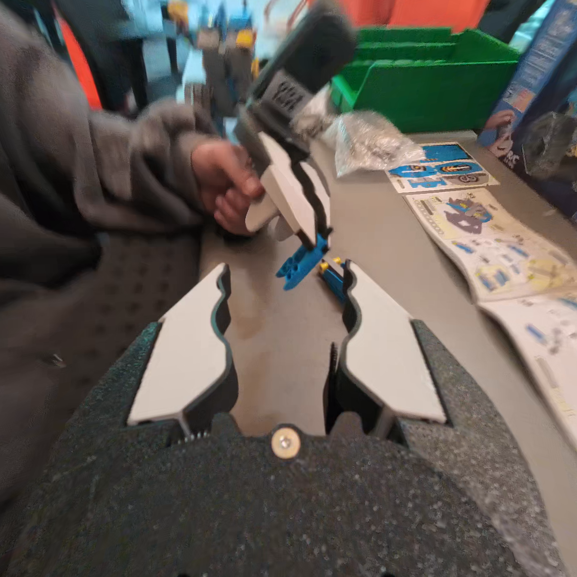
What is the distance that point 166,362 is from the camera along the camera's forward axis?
7.4cm

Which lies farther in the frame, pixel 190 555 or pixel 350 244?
pixel 350 244

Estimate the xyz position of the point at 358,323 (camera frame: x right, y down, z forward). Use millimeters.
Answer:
(26, 13, 89)

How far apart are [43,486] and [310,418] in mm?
175

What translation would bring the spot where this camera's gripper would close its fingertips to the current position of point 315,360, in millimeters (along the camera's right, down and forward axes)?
(26, 81, 70)

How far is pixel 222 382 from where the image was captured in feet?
0.226

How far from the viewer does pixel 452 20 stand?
0.499 m

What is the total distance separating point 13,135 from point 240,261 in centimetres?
22.4

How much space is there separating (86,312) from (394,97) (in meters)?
0.520

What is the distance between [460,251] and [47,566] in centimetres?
35.0

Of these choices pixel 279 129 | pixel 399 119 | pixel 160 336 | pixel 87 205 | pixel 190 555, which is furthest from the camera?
pixel 399 119

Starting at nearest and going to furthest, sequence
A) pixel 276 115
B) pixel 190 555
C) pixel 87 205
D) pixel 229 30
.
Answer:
pixel 190 555 → pixel 276 115 → pixel 87 205 → pixel 229 30

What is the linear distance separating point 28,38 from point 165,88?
3.534 ft

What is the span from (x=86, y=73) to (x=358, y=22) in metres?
0.921

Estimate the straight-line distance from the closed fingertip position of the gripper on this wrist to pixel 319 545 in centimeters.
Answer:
12.7

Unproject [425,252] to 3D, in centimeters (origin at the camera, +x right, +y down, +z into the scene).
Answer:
(16.8, -4.4, 29.7)

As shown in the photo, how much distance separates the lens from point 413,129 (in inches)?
17.80

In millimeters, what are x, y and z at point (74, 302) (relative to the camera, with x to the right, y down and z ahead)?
(-206, 13, 233)

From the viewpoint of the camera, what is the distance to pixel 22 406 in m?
0.180

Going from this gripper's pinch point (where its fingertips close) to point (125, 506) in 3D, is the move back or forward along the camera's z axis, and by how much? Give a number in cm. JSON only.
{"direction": "back", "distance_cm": 10.9}

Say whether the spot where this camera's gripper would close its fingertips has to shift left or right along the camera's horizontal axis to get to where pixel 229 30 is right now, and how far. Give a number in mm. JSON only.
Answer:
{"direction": "left", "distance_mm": 67}

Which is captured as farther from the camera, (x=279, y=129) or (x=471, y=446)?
(x=279, y=129)

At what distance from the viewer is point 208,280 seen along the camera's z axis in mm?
114

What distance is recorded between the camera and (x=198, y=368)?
2.83 inches

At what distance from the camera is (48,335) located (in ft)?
0.691

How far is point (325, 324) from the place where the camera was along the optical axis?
243 mm
